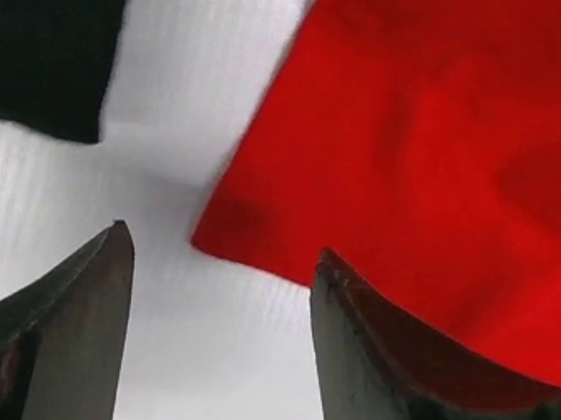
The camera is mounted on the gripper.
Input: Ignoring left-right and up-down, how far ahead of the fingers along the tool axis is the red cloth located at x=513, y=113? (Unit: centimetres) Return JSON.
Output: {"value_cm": 3.0}
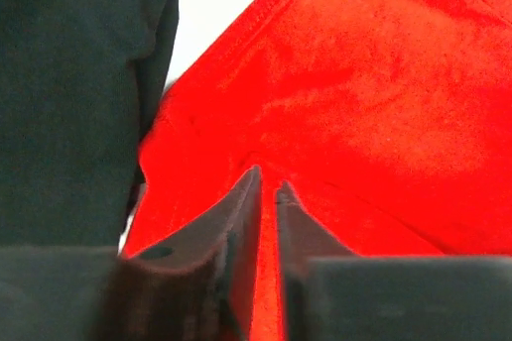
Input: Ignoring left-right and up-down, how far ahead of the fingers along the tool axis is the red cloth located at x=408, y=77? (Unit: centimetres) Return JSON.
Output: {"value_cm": 8.0}
